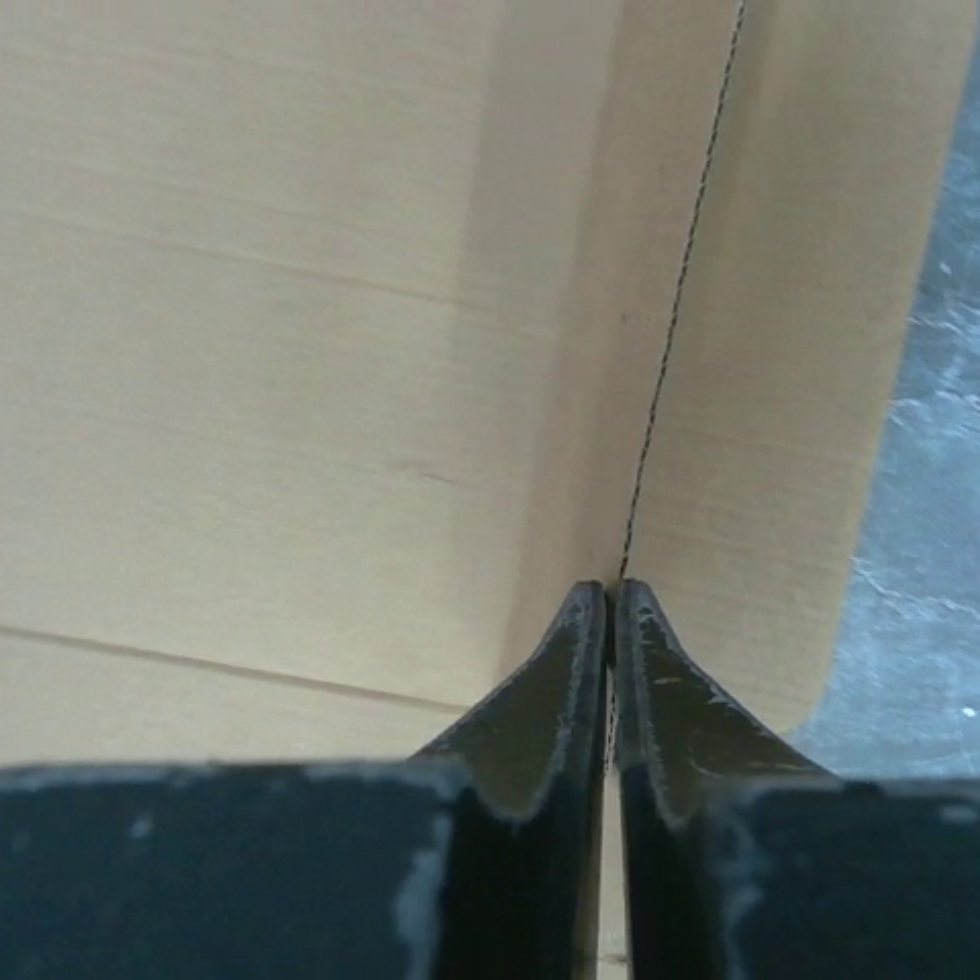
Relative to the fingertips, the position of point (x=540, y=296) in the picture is higher.
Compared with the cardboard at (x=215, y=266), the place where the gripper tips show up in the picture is lower.
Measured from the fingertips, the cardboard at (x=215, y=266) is 0.11 metres away.
